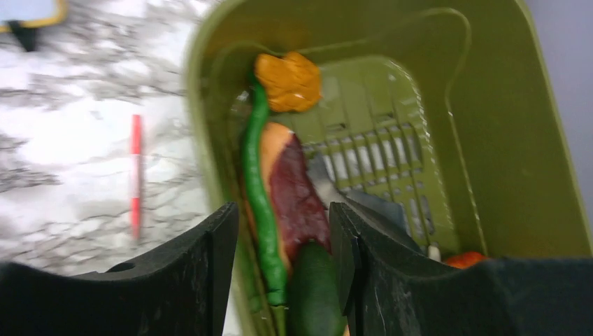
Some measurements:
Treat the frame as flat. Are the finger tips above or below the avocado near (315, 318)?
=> above
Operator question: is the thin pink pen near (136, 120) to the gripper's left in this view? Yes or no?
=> yes
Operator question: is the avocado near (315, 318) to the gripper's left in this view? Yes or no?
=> no
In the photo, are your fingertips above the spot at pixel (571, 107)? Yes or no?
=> no
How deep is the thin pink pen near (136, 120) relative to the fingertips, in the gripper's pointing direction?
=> approximately 18.3 cm
